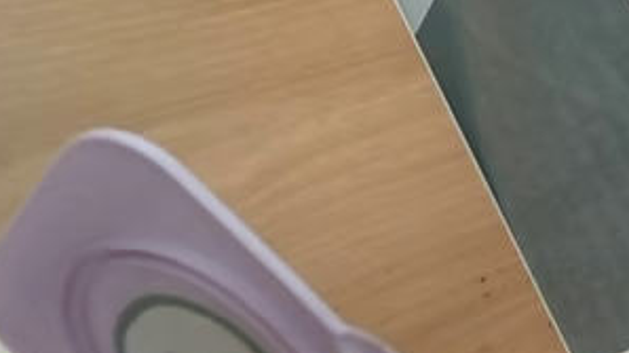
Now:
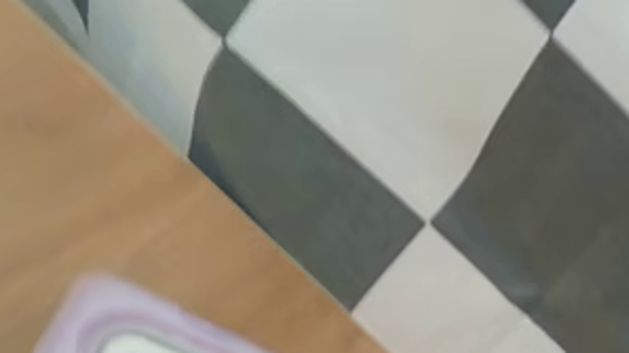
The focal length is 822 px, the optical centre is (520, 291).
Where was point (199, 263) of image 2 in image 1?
[371, 214]
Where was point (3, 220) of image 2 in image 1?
[77, 47]
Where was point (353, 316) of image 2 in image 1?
out of view
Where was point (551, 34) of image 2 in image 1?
out of view
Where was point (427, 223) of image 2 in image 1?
out of view
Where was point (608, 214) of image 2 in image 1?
out of view
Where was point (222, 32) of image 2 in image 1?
out of view
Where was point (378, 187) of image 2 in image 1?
out of view
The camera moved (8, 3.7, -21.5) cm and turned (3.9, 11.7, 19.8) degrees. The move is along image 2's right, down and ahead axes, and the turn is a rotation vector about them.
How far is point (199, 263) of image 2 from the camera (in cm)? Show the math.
In image 1: (371, 214)
Lens distortion: small
With the camera's turn undone = (371, 214) rotated by (-3.9, -11.7, -19.8) degrees = (183, 354)
Disparity in y = 354 − 263 = 91 px
Pixels from centre = 354 − 291 = 63 px
Depth = (focal length × move down − pixels from centre × move ahead) / disparity = (822 × 3.7 − 63 × (-21.5)) / 91 = (3041.4 − (-1354.5)) / 91 = 4395.9 / 91 = 48.3 cm
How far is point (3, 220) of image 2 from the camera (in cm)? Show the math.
In image 1: (77, 47)
Lens distortion: too large to triangulate
Estimated depth ≈ 42.6 cm
